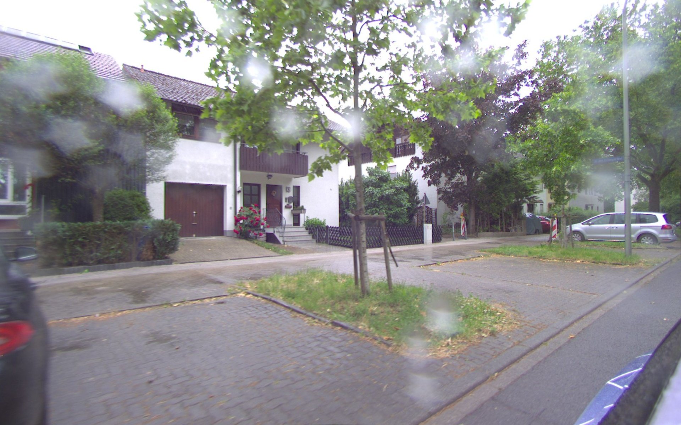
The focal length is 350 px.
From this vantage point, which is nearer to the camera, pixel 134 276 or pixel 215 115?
pixel 215 115

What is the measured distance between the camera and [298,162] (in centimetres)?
1738

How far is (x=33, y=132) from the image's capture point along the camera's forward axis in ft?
28.4

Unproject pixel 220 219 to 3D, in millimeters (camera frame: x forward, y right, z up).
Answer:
(15142, -4949, -475)

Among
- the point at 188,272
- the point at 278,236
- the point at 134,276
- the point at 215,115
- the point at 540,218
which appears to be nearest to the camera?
the point at 215,115

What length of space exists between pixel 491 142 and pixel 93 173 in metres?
18.7

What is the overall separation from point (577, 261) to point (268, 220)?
13.0 metres

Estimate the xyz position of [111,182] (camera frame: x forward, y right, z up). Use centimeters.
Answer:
(1039, -664, 74)

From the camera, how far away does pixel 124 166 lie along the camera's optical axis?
405 inches

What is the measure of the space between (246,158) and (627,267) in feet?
45.7

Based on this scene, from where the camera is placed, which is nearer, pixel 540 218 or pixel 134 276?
pixel 134 276

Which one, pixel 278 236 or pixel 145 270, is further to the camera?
pixel 278 236

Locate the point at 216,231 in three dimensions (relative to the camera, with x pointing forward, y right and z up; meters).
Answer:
(15.02, -5.12, -0.94)

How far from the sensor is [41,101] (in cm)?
857

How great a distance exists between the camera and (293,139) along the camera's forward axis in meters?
7.52

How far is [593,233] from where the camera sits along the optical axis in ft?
60.8

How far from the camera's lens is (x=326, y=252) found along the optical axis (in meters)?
13.1

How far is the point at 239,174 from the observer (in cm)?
1545

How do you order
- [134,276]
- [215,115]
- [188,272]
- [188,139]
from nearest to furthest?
[215,115]
[134,276]
[188,272]
[188,139]

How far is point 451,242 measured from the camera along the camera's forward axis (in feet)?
59.9

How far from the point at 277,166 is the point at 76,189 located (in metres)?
7.70

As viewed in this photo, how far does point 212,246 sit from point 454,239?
44.0 feet

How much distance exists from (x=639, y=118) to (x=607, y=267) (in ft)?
72.5
